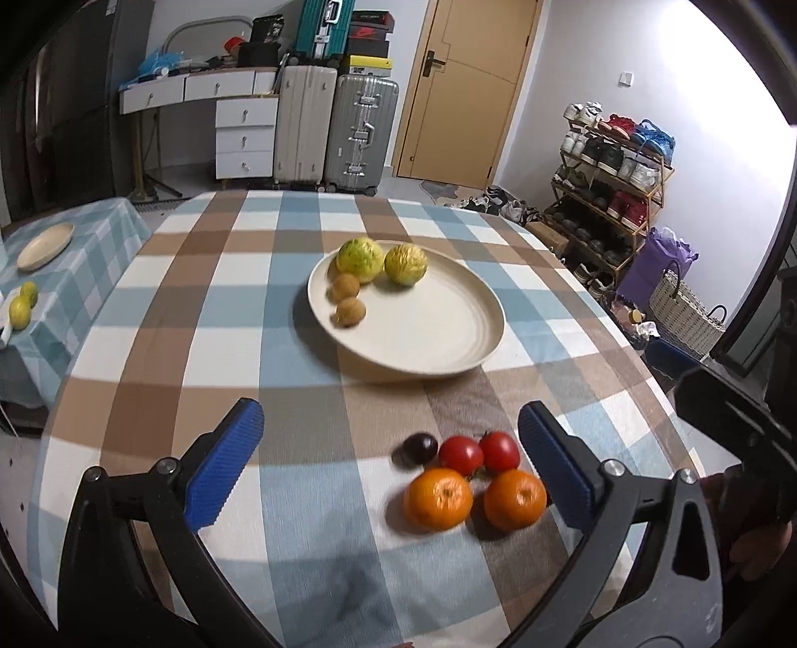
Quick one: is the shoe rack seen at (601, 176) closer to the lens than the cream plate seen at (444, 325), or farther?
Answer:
farther
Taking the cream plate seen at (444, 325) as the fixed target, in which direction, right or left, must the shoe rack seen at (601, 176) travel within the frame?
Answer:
left
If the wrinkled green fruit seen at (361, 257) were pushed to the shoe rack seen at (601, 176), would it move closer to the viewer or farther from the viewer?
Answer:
farther
